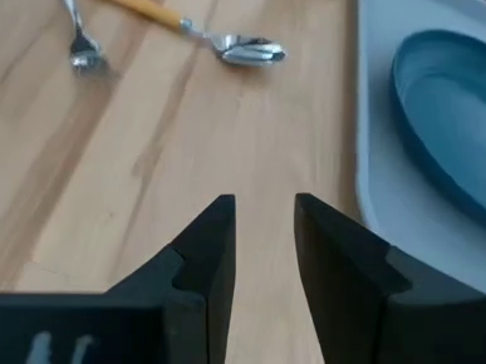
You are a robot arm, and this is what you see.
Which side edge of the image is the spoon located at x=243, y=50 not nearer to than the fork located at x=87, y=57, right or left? left
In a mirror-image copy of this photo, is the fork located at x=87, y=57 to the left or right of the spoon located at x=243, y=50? right
